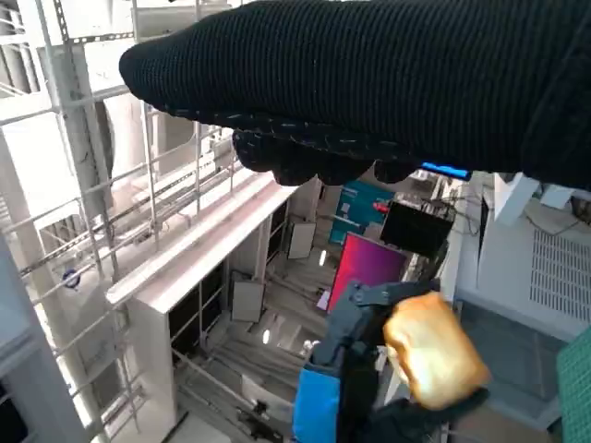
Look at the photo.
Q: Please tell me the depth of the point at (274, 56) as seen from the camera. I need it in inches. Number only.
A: 2.8
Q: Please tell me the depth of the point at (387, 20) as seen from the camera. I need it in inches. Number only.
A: 2.7
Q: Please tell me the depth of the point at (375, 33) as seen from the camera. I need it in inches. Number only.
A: 2.7
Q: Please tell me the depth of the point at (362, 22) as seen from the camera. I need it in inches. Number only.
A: 2.7
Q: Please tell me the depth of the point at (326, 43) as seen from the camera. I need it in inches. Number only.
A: 2.8
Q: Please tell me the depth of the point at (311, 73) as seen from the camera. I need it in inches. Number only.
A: 2.8
